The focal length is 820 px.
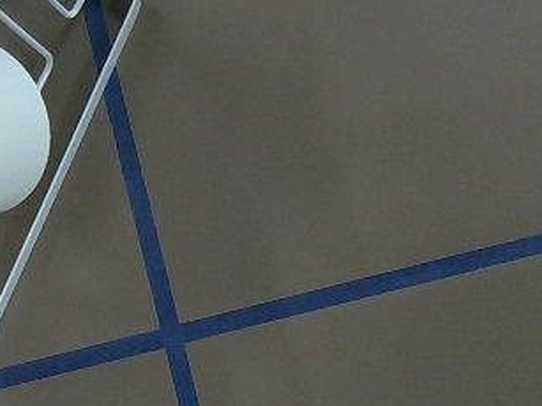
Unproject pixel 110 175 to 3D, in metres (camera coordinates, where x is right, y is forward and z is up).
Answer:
(-0.082, 0.416, 0.014)

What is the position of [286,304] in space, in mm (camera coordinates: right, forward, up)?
(8, 414, -51)

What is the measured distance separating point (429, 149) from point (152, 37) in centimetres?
15.3

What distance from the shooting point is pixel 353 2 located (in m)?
0.428

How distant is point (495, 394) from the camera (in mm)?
414

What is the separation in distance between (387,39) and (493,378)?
0.179 m

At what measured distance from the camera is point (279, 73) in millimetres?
423

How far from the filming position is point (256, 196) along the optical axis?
41.8 centimetres

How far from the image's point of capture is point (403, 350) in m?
0.414

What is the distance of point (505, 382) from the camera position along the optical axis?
1.361 feet

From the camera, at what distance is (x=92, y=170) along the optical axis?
16.37 inches

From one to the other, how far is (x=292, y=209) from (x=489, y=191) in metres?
0.100

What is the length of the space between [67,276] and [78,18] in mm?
133

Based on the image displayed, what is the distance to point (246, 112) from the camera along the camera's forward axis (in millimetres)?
421

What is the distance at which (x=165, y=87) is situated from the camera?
1.380 feet

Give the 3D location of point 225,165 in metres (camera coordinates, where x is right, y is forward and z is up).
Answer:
(-0.023, 0.419, 0.019)

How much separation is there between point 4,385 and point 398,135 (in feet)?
0.775

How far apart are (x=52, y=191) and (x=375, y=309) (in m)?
0.174
